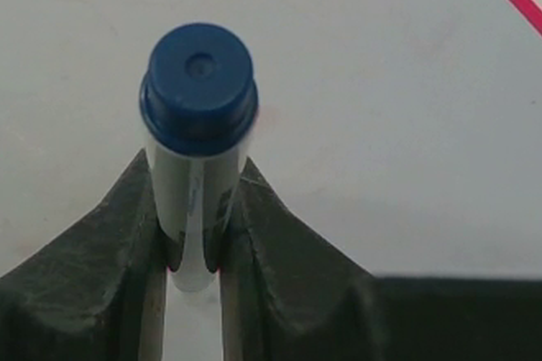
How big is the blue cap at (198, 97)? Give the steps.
Physical size ≈ 1.2 cm
Edge pixels: (198, 23), (198, 155)
Size in pixels = 155 - 23 = 132 px
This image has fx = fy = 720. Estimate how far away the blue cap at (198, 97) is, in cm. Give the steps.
Depth = focal length · physical size / size in pixels = 720 · 1.2 / 132 = 6.5 cm
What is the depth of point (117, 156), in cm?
17.4
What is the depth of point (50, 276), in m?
0.08
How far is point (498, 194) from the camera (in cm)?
20.9
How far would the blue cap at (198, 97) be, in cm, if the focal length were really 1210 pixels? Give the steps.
Depth = focal length · physical size / size in pixels = 1210 · 1.2 / 132 = 11.0 cm
